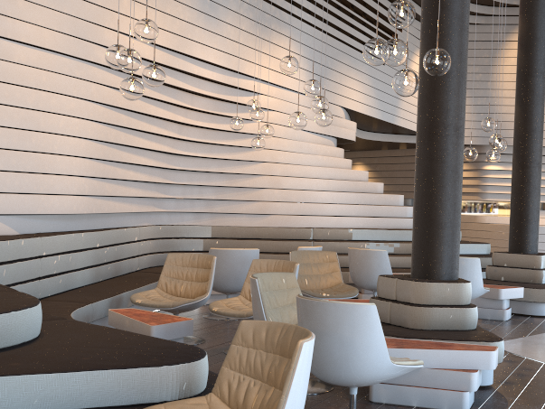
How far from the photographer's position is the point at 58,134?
7.55 meters

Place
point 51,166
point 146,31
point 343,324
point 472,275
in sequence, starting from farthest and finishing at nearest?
point 472,275 → point 51,166 → point 146,31 → point 343,324

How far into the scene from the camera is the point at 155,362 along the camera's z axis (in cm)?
352

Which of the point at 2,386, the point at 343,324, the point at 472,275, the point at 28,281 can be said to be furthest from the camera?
the point at 472,275

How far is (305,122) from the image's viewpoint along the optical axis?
284 inches

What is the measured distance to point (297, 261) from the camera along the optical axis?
830 cm

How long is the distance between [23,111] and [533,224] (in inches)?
248

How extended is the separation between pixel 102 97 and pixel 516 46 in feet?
40.3

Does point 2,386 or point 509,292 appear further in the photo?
point 509,292

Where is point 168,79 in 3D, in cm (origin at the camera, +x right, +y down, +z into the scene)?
(-114, -138, 900)

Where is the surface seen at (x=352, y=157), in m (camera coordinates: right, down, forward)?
(2.23, -1.30, 22.01)

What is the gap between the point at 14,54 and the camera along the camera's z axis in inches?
269

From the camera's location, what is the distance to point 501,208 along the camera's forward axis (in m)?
18.9

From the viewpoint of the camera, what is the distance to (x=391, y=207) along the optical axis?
12.2m

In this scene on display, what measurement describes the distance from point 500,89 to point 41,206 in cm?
1302

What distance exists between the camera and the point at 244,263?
841 cm

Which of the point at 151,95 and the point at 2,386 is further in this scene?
the point at 151,95

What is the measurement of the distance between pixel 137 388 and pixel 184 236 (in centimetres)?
730

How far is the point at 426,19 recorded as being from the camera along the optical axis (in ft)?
20.0

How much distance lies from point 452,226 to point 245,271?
2965 mm

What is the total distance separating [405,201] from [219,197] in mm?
10961

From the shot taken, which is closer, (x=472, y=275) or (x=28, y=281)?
(x=28, y=281)

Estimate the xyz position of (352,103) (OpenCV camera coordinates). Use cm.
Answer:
(137, -174, 1371)
